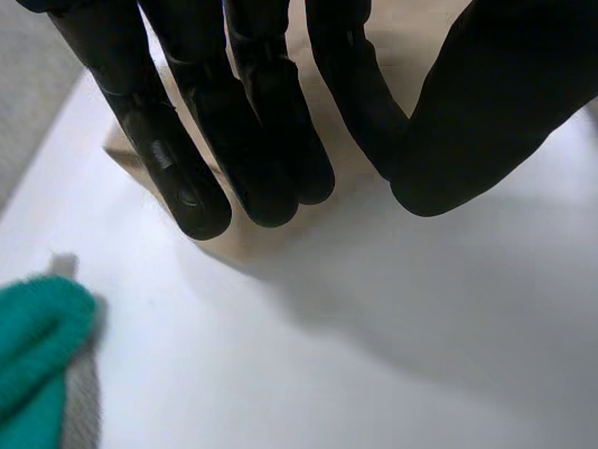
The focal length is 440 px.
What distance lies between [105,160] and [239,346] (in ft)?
0.802

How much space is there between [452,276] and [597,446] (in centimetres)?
5.7

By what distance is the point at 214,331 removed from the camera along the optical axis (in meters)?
0.197

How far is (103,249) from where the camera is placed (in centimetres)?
30.0

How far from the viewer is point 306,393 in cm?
15.3

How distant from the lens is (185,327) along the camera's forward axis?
8.32 inches

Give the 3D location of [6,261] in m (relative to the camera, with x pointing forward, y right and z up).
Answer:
(0.425, -0.276, -0.035)

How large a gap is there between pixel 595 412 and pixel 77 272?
0.307m

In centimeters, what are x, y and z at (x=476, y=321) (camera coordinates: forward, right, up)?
(12.7, 5.3, -2.9)

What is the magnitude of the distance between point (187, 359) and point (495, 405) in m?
0.135

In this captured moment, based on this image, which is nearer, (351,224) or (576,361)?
(576,361)

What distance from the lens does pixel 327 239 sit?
177 mm

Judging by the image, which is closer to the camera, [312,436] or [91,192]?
[312,436]

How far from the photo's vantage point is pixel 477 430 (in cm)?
11.5

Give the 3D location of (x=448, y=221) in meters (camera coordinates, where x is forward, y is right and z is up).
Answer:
(0.148, 0.051, 0.001)

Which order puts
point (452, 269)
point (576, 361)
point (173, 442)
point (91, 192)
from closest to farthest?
point (576, 361) → point (452, 269) → point (173, 442) → point (91, 192)

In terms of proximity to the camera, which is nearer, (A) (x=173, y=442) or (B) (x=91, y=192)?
(A) (x=173, y=442)

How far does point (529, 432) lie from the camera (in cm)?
10.8

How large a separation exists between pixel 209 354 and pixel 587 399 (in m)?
0.142

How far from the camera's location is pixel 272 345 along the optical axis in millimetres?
172

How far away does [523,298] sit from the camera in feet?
0.402

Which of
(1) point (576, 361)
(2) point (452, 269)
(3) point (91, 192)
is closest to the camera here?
(1) point (576, 361)
